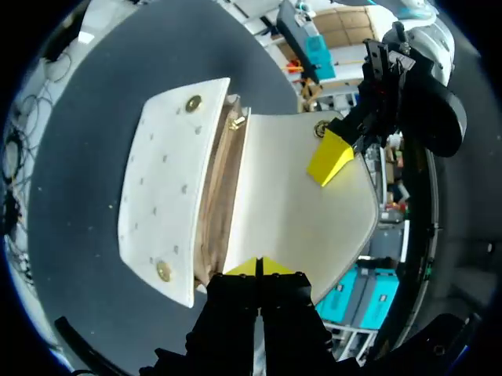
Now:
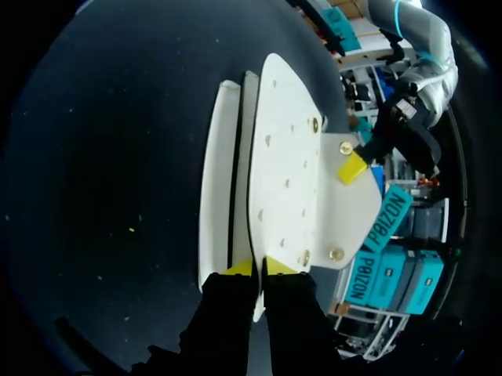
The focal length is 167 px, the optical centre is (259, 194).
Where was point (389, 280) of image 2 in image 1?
[340, 294]
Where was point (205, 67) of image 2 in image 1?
hidden
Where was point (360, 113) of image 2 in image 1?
hidden
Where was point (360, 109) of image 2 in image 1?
hidden
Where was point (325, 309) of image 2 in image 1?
hidden
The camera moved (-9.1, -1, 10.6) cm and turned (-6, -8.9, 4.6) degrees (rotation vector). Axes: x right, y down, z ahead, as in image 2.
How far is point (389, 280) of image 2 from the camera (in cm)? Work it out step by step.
Match in image 1: (340, 294)
Lens distortion: too large to triangulate
Depth: about 62.0 cm
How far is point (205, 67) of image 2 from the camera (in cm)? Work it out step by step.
Match in image 1: hidden, so can't triangulate
Depth: about 11.6 cm
